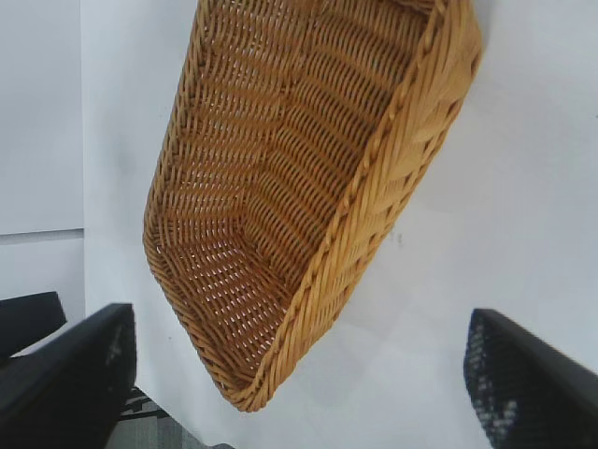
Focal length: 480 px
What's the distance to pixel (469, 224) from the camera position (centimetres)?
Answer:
approx. 26.7 cm
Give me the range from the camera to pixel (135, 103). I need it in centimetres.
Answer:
approx. 55.5 cm
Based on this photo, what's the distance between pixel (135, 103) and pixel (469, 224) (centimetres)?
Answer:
approx. 42.7 cm
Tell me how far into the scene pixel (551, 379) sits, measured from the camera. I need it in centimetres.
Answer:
approx. 8.7 cm
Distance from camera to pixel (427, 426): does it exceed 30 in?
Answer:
no
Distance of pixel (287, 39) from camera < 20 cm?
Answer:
no
